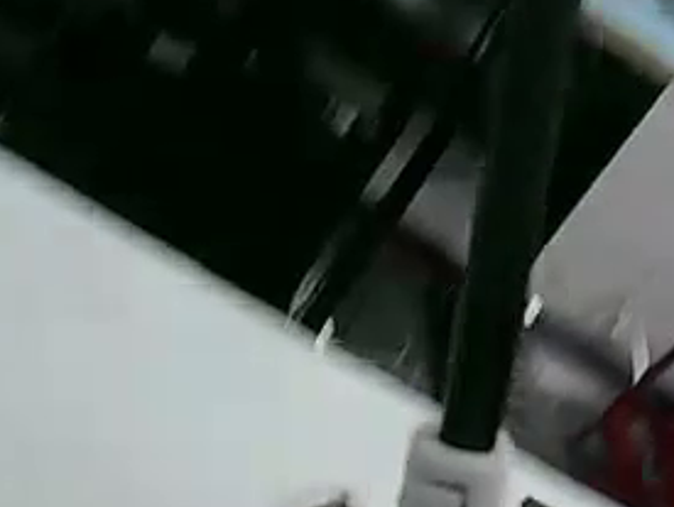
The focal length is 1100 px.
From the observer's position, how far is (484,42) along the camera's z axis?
4.146 feet

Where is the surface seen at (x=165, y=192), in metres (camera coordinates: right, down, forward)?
(-0.222, -0.079, 1.477)

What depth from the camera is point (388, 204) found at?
136.1 centimetres

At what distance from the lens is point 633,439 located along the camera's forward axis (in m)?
1.96

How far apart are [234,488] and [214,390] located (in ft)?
0.14

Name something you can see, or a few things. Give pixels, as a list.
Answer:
- round black cord (508, 153)

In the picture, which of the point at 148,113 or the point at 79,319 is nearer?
the point at 79,319

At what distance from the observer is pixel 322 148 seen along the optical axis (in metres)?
1.41

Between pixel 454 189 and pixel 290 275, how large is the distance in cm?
75.0

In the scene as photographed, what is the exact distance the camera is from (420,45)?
128.9 cm

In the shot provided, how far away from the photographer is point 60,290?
383mm

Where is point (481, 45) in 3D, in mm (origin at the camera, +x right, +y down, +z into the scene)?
(165, -237, 1265)

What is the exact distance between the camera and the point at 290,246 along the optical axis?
1487 mm

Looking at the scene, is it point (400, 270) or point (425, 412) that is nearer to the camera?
point (425, 412)

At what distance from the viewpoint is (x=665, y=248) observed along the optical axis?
88.34 inches

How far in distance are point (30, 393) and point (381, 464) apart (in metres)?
0.12

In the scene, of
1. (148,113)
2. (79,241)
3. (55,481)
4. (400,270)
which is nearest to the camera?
(55,481)

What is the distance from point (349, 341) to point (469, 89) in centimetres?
68.8
